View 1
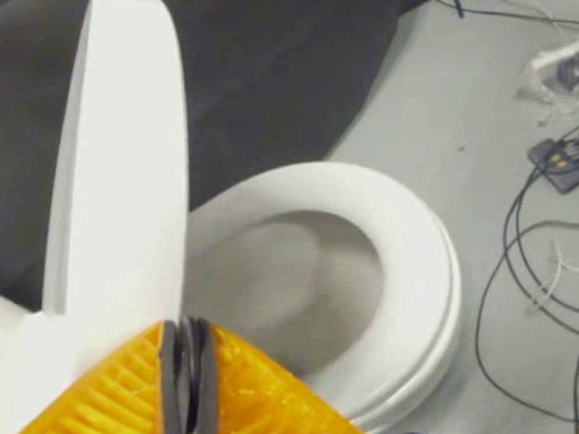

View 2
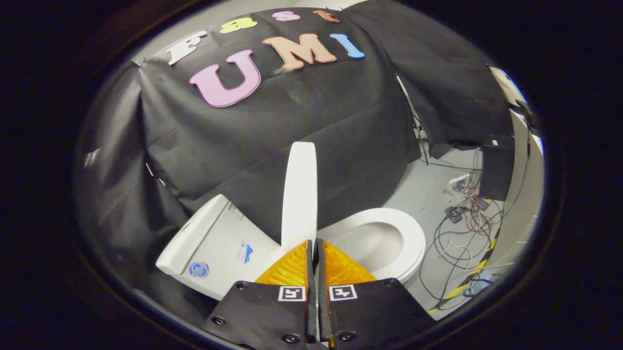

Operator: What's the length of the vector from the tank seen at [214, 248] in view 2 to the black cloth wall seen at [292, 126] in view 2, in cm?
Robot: About 60.5 centimetres
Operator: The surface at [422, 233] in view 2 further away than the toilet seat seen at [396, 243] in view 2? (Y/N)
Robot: N
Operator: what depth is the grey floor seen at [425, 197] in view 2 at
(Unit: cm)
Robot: About 91.8 centimetres
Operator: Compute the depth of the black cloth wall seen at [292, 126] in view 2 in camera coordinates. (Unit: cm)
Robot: About 66.0 centimetres
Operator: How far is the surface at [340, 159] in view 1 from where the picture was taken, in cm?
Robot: About 105.8 centimetres
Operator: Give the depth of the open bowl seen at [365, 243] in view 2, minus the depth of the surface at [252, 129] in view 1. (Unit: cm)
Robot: -37.9 centimetres
